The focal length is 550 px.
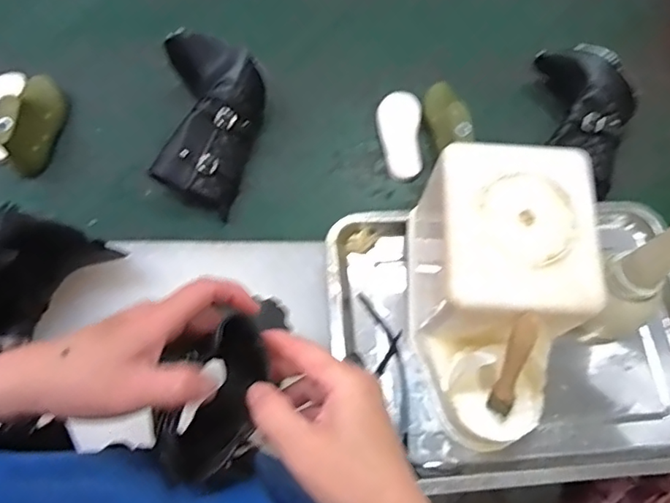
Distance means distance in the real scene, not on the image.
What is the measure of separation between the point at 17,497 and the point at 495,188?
382 millimetres

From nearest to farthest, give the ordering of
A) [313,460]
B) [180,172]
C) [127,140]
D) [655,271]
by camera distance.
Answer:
[313,460], [655,271], [180,172], [127,140]

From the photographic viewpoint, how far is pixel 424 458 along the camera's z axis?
1.739ft

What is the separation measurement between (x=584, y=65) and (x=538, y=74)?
9.8cm

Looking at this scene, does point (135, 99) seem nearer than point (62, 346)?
No

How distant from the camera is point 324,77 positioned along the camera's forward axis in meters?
0.825

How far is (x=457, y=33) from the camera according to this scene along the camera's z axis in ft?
3.044

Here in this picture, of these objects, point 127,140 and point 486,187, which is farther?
point 127,140

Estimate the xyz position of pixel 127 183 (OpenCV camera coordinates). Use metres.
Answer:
(-0.266, -0.088, 0.712)

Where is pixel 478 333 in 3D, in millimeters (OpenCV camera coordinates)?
(132, 75, 501)

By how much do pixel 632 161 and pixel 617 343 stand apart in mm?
313

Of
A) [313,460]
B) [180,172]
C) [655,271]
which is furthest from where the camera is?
[180,172]

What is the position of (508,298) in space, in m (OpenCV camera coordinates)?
(0.137, 0.037, 0.429)

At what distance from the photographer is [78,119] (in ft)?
2.463

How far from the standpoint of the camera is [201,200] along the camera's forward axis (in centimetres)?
67.6

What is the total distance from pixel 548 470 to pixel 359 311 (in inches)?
9.43

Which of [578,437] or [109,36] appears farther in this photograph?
[109,36]

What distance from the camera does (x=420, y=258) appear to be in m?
0.613

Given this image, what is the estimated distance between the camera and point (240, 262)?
23.93 inches

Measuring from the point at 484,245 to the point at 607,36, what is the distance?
665 millimetres

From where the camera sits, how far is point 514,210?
45.2 cm

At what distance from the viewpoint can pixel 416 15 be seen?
0.921m

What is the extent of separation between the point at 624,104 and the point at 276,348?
2.029 feet
